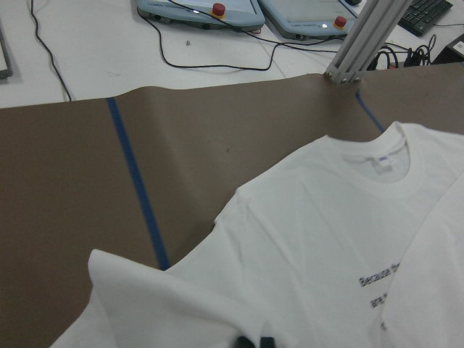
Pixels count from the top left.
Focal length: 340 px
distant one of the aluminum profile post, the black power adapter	black power adapter
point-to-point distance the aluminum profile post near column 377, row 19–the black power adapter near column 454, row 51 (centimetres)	59
